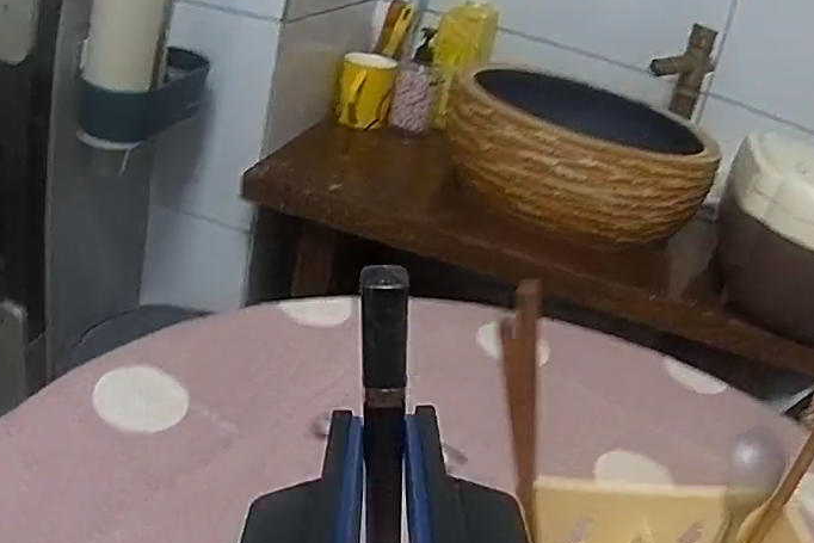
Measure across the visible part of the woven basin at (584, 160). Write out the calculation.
True span ≈ 33.6 cm
Opposite edges: (449, 116), (700, 201)
Apparent span = √((700 − 449)² + (201 − 116)²) = 265 px
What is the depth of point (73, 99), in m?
0.75
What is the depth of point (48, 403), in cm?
46.5
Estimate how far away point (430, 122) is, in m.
1.15
